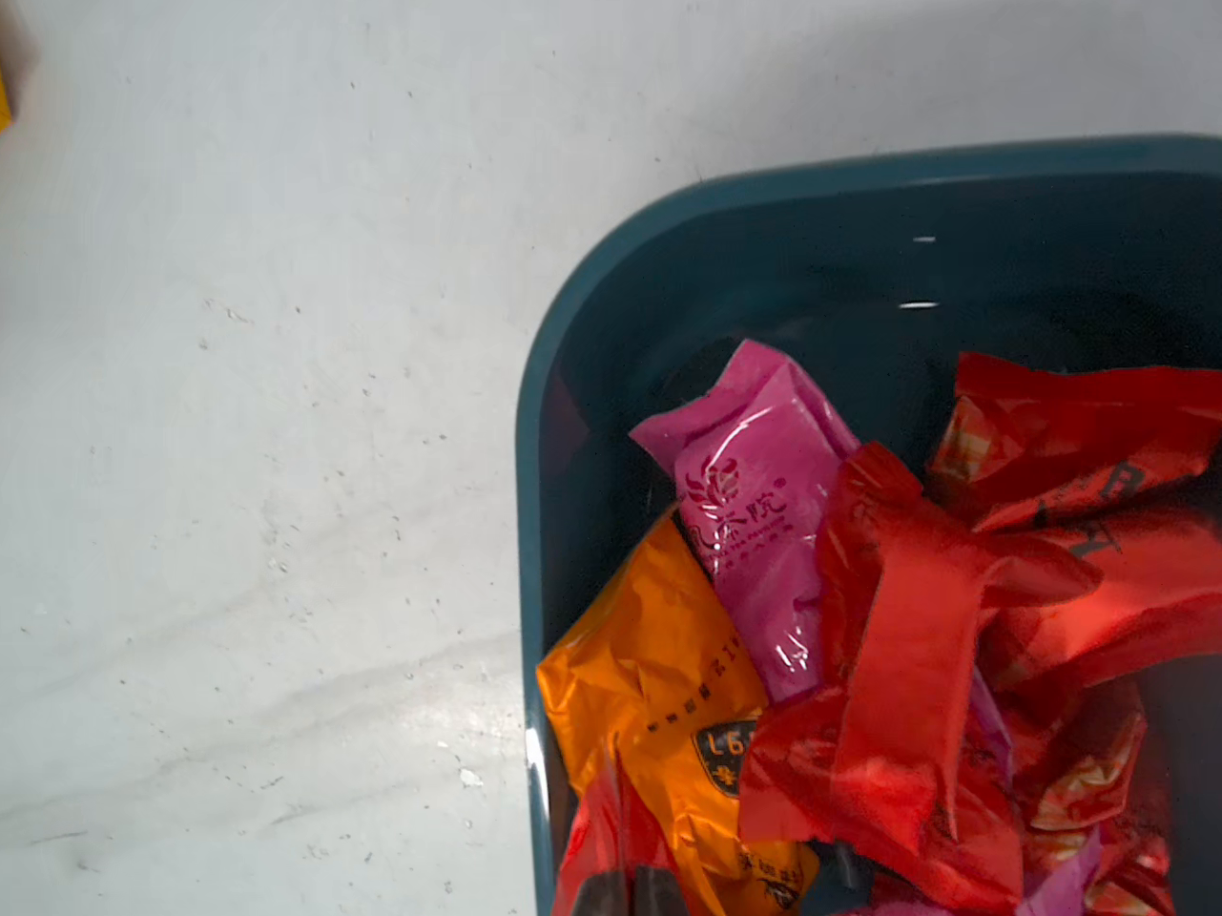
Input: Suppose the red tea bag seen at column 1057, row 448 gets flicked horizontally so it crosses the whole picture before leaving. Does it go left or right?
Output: Left
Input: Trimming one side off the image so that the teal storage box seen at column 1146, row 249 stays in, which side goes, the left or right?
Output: Left
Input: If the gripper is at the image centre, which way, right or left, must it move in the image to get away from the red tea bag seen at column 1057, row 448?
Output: Left
